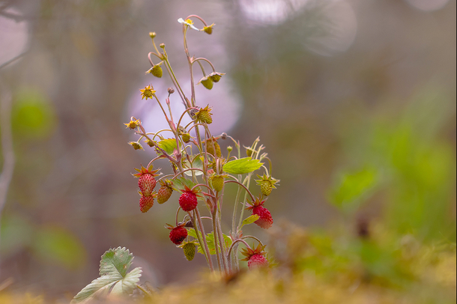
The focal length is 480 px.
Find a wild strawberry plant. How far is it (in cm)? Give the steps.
Pixel: (194, 179)
Edges: (189, 260), (198, 17)
Apparent size = √((198 − 189)² + (260 − 17)²) = 243 px
Real size ≈ 12.8 cm
Distance = focal length × real size ÷ apparent size = 480 × 12.8 ÷ 243 = 25.3 cm
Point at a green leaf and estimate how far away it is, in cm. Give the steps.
Pixel: (112, 275)
Edges: (71, 303), (132, 257)
Apparent size = √((132 − 71)² + (303 − 257)²) = 76 px
Real size ≈ 3.8 cm
Distance = focal length × real size ÷ apparent size = 480 × 3.8 ÷ 76 = 24.0 cm
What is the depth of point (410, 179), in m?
0.233
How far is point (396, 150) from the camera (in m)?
0.245
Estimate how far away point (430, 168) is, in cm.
22.8
